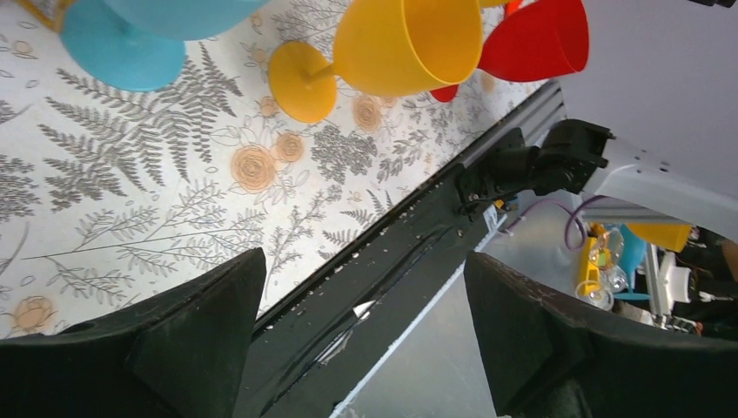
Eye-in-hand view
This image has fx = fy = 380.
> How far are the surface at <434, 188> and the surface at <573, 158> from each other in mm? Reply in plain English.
168 mm
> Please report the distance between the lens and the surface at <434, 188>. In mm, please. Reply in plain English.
Estimated at 484 mm.
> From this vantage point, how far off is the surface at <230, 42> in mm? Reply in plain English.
About 308 mm.
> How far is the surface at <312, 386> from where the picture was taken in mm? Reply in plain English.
Maybe 358 mm.
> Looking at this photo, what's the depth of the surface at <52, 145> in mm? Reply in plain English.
It's roughly 233 mm from the lens.
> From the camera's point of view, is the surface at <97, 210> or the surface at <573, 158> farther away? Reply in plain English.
The surface at <573, 158>, by depth.
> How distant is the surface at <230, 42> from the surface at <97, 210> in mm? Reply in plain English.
Estimated: 166 mm.
